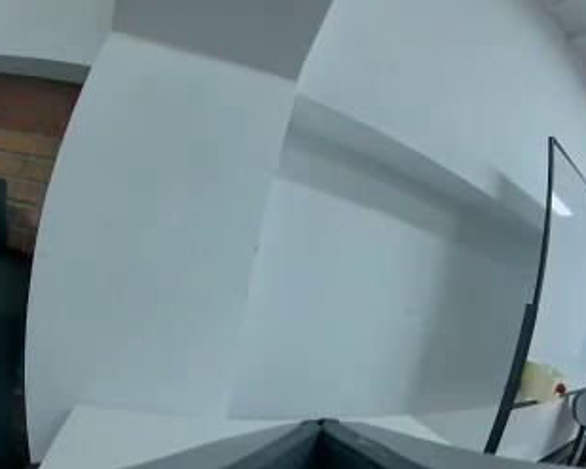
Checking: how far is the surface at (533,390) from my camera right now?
564 mm

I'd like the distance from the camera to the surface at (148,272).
465 mm

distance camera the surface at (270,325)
706 mm

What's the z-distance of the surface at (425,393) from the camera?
867 mm

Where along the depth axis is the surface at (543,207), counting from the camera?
925 mm

